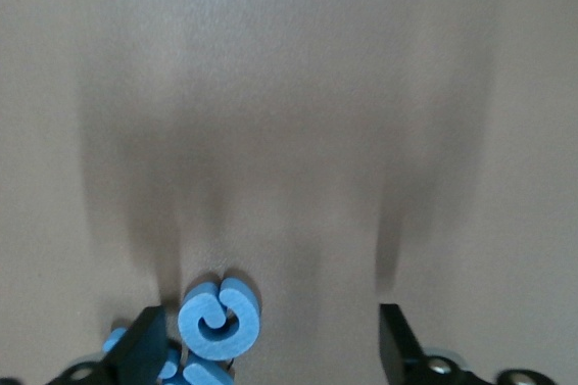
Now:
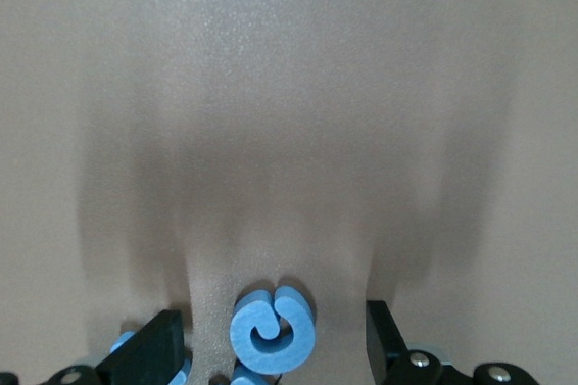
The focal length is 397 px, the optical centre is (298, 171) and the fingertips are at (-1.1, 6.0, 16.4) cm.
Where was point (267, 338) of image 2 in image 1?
[213, 327]
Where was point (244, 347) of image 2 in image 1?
[193, 336]
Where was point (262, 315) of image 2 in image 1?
[208, 307]
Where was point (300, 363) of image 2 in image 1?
[247, 348]
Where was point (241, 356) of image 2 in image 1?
[191, 345]
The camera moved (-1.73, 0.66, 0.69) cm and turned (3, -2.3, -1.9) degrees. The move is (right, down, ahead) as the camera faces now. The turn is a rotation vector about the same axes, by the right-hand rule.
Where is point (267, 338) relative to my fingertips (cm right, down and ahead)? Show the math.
Match in image 1: (213, 327)
Lens distortion: small
With the camera's turn undone = (213, 327) rotated by (-3, 2.3, 1.9) degrees = (222, 347)
Shift in x = 222 − 267 = -45 px
Pixels from centre = 222 − 298 = -76 px
Depth = (focal length × move right − pixels from centre × move ahead) ÷ shift = (397 × (-1.73) − (-76) × 0.69) ÷ (-45) = (-686.81 − (-52.44)) ÷ (-45) = -634.37 ÷ (-45) = 14.1 cm
Right of the camera = (x − centre x) × depth ÷ focal length = (267 − 298) × 14.1 ÷ 397 = -1.1 cm
Down from the camera = (y − centre y) × depth ÷ focal length = (338 − 171) × 14.1 ÷ 397 = 5.9 cm
Offset = (right, down, depth) − fingertips = (-1.1, 5.9, 14.1) − (-1.1, 6.0, 16.4) = (0.0, -0.1, -2.3) cm
Between the fingers? yes
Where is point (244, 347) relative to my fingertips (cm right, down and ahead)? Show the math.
Match in image 1: (193, 336)
Lens distortion: small
With the camera's turn undone = (193, 336) rotated by (-3, 2.3, 1.9) degrees = (202, 356)
Shift in x = 202 − 244 = -42 px
Pixels from centre = 202 − 298 = -96 px
Depth = (focal length × move right − pixels from centre × move ahead) ÷ shift = (397 × (-1.73) − (-96) × 0.69) ÷ (-42) = (-686.81 − (-66.24)) ÷ (-42) = -620.57 ÷ (-42) = 14.8 cm
Right of the camera = (x − centre x) × depth ÷ focal length = (244 − 298) × 14.8 ÷ 397 = -2.0 cm
Down from the camera = (y − centre y) × depth ÷ focal length = (347 − 171) × 14.8 ÷ 397 = 6.6 cm
Offset = (right, down, depth) − fingertips = (-2.0, 6.6, 14.8) − (-1.1, 6.0, 16.4) = (-0.9, 0.6, -1.6) cm
Between the fingers? yes
